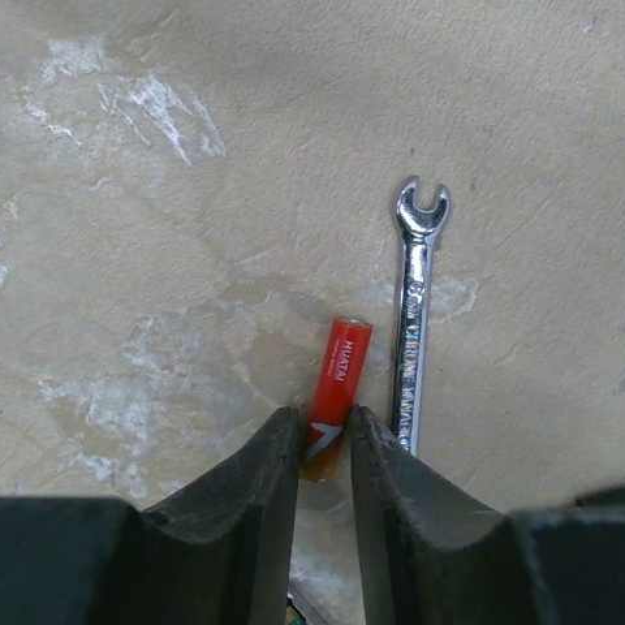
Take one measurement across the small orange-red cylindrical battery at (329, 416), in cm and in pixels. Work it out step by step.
Real size ≈ 4.5 cm
Edge pixels: (314, 479), (353, 320)
Apparent size = √((353 − 314)² + (479 − 320)²) = 164 px
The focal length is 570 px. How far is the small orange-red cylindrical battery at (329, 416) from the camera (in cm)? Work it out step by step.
Depth = focal length × real size ÷ apparent size = 570 × 4.5 ÷ 164 = 15.6 cm
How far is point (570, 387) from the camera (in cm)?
15.6
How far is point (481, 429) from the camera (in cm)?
15.7
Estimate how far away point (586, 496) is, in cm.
16.4
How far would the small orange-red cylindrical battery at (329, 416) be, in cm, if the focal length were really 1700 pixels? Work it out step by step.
Depth = focal length × real size ÷ apparent size = 1700 × 4.5 ÷ 164 = 46.6 cm
